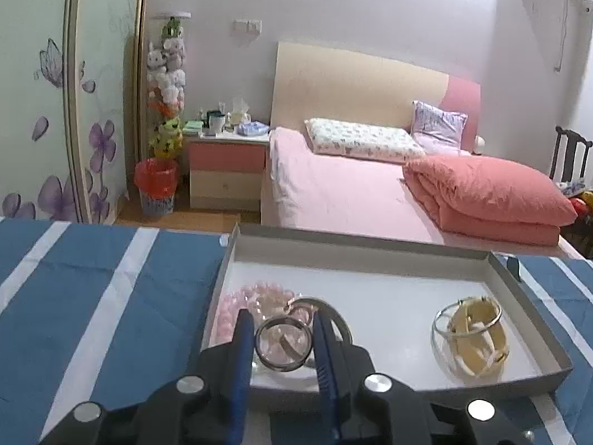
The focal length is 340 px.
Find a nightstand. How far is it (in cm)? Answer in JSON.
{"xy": [228, 165], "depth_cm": 192.2}
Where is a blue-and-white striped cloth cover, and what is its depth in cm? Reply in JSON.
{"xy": [27, 321], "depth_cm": 24.4}
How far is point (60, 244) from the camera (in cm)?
35.4
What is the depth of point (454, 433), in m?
0.062
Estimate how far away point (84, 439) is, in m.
0.055
